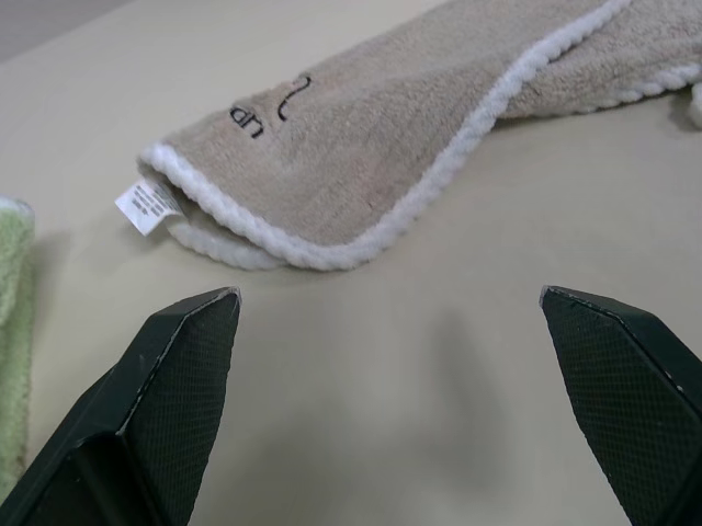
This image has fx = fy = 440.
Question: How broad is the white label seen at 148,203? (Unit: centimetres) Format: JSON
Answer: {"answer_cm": 2.2}

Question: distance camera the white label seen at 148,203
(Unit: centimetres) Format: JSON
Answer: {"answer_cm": 18.6}

